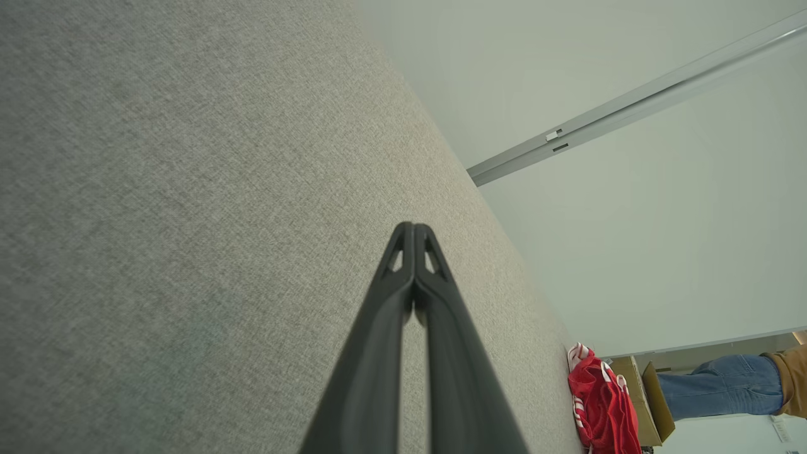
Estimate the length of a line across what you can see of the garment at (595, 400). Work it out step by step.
Physical span ≈ 8.0 cm
Edges: (574, 404), (629, 395)
Span in the image = √((629 - 574)² + (404 - 395)²) = 56 px
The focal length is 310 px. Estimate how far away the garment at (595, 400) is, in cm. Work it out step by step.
Distance = focal length × physical span / span in the image = 310 × 8.0 / 56 = 44.3 cm
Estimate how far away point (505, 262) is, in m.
0.41
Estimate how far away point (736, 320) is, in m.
0.84
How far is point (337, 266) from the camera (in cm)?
17.6
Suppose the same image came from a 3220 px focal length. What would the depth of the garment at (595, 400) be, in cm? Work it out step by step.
Distance = focal length × physical span / span in the image = 3220 × 8.0 / 56 = 460.0 cm
